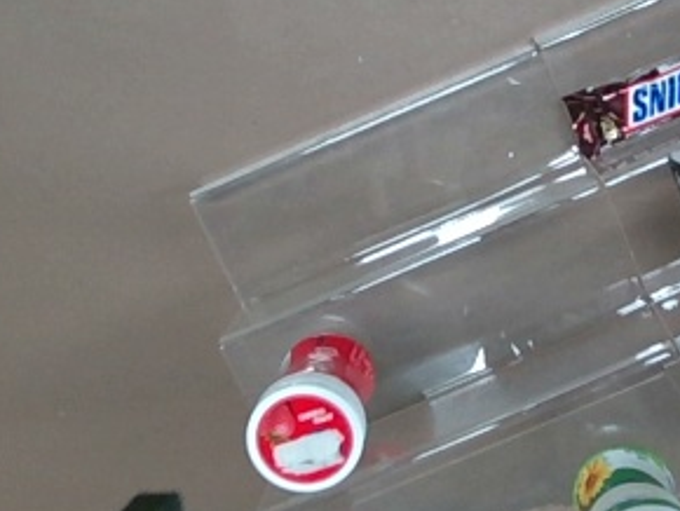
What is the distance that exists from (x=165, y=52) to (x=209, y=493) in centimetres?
27.8

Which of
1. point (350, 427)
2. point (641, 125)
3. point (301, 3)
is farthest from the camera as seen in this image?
point (301, 3)

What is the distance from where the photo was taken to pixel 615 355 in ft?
1.800

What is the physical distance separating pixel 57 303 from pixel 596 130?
0.346 m

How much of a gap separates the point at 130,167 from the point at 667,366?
1.130 feet

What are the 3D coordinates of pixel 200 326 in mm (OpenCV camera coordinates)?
(-84, 43, 609)

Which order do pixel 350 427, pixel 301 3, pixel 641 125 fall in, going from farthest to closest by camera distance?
pixel 301 3
pixel 641 125
pixel 350 427

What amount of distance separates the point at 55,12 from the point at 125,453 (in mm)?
273

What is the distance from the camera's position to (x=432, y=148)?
1.855 ft

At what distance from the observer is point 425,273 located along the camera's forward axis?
582 millimetres

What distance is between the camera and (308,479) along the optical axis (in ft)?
1.366

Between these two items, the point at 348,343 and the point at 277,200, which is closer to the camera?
the point at 348,343

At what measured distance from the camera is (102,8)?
0.577 metres

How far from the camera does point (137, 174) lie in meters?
0.594

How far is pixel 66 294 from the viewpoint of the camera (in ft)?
2.021

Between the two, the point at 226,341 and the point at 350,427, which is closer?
the point at 350,427

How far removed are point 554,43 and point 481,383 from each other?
21.6cm

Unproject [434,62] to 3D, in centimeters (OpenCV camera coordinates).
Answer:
(5.6, -11.7, 55.6)

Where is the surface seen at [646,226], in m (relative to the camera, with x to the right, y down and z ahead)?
(0.190, -0.017, 0.563)

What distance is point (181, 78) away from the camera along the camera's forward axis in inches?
22.78

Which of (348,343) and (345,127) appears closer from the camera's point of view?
(348,343)

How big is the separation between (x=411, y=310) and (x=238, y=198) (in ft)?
0.416

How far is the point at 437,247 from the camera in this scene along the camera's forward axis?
1.888 feet
